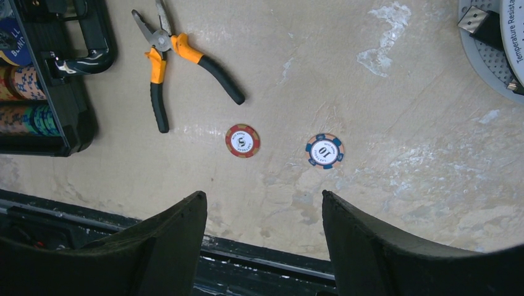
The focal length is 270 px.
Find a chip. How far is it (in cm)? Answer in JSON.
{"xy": [324, 147], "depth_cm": 28.2}
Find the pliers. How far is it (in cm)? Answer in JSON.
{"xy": [164, 41], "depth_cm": 26.9}
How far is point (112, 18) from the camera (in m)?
0.28
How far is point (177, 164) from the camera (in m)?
0.34
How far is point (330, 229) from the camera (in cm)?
12.5
